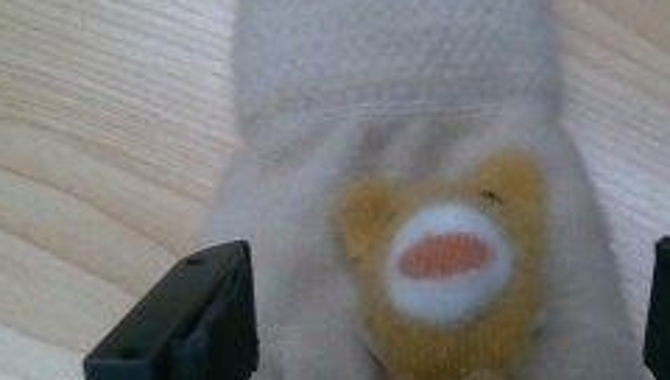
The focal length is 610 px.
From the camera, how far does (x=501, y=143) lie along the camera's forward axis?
0.13 meters

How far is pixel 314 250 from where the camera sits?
0.416 ft

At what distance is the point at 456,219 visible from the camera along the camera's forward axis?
10.4 cm

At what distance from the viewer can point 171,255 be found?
14.4cm

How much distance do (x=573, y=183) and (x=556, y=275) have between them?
0.02 metres

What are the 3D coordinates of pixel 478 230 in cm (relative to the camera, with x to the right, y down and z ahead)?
(2.5, 0.7, 10.3)

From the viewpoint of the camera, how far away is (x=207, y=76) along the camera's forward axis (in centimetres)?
15.8

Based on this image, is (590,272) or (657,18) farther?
(657,18)

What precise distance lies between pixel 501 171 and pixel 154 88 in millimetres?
89

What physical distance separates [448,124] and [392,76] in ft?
0.05

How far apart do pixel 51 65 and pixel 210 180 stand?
54mm

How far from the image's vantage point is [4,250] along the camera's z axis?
5.90 inches

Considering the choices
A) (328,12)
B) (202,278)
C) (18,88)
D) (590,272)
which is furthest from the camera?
(18,88)

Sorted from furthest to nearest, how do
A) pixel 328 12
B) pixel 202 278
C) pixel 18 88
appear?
pixel 18 88 > pixel 328 12 > pixel 202 278

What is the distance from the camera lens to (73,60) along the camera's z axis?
0.17 m

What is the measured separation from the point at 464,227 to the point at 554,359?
3.3 cm

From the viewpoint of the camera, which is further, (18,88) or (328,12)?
(18,88)

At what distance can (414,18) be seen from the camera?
13.9cm

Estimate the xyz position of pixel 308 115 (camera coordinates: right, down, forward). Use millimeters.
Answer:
(-5, -16, 137)

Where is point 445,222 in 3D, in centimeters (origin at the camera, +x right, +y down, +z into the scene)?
(1.9, 0.6, 10.4)

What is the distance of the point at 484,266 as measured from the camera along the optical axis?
101mm

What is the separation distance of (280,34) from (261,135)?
0.080 feet
